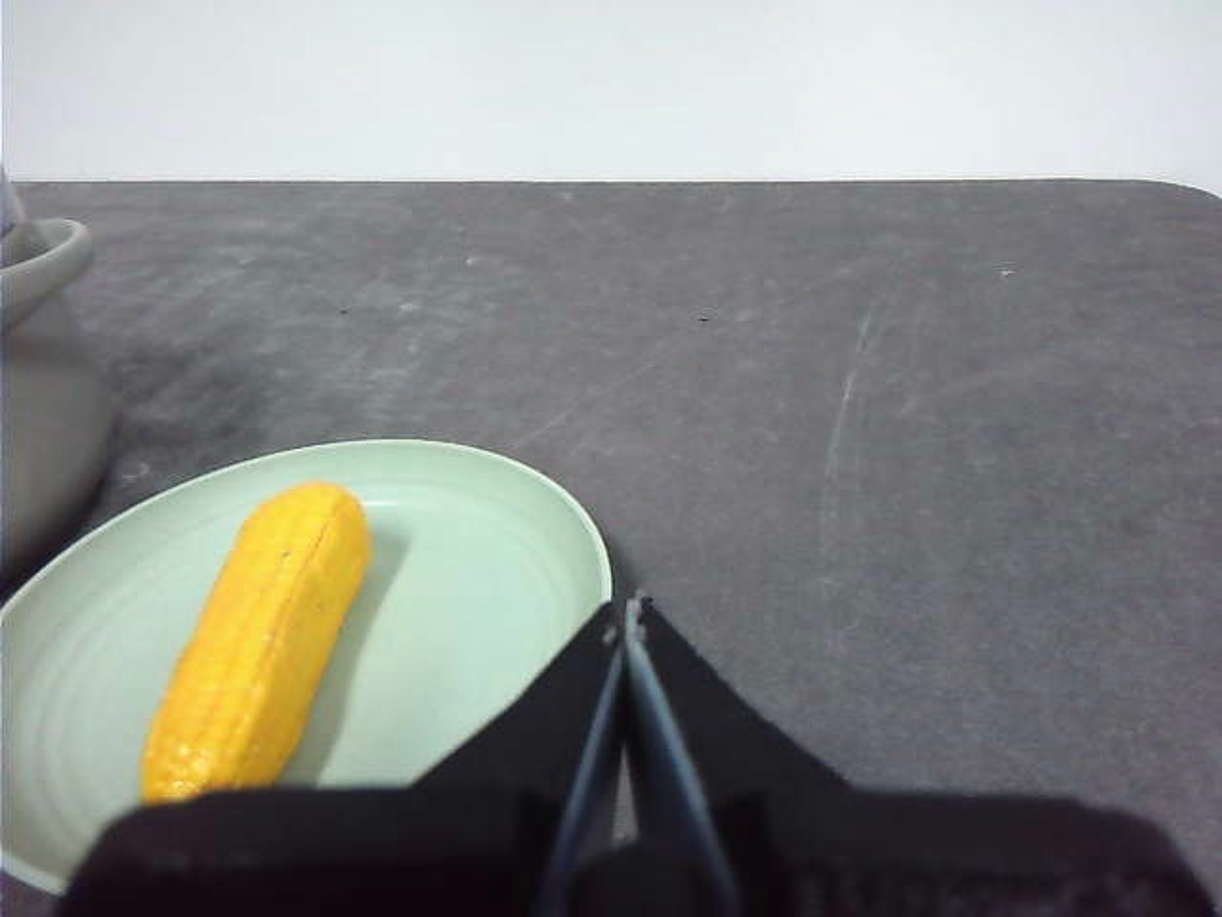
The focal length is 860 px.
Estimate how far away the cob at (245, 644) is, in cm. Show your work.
Real span ≈ 3.9 cm
Edge pixels: (197, 624), (321, 676)
Apparent span = √((321 − 197)² + (676 − 624)²) = 134 px
Depth = focal length × real span / apparent span = 860 × 3.9 / 134 = 25.0 cm
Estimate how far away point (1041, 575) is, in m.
0.313
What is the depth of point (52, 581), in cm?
29.7
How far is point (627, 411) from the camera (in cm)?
42.5
